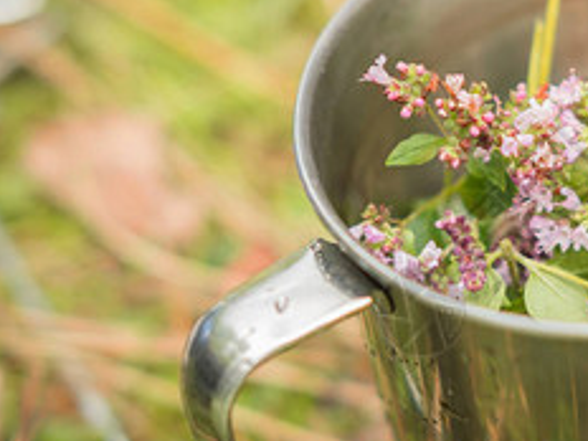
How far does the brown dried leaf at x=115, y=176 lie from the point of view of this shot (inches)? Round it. about 14 inches
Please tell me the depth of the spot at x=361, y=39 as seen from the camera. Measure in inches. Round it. about 8 inches
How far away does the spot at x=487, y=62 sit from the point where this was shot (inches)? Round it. about 9 inches
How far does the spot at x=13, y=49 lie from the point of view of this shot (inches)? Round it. about 15 inches
